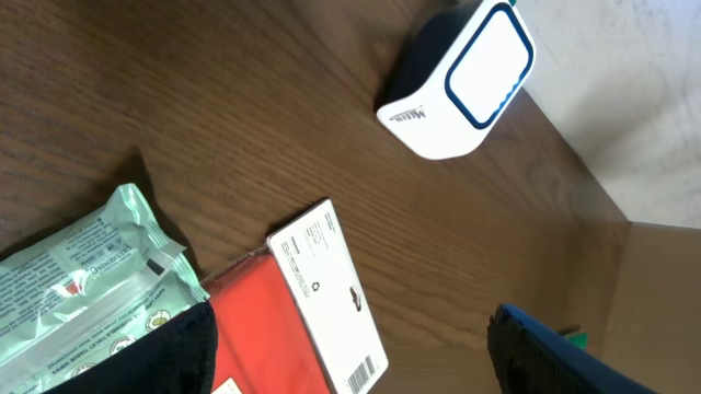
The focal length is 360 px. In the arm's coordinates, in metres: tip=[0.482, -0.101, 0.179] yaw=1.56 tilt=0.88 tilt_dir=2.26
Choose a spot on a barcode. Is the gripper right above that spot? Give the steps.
Barcode: at (362, 375)
Spot straight below the gripper: (176, 266)
Error right in the picture ≈ 0.169 m
Error up in the picture ≈ -0.114 m
Picture right, in the arm's axes = (cos(yaw), sin(yaw)) = (cos(1.56), sin(1.56)) = (0.011, 1.000)
Picture up, in the arm's axes = (-sin(yaw), cos(yaw)) = (-1.000, 0.011)
Move = error right * picture right + error up * picture up = 0.169 * (0.011, 1.000) + (-0.114) * (-1.000, 0.011) = (0.116, 0.168) m
Target = tip + move = (0.482, -0.101) + (0.116, 0.168) = (0.598, 0.067) m
Distance to move = sqrt(0.116^2 + 0.168^2) = 0.204 m
Lined up (within 0.02 m)? 0.204 >= 0.02, so no
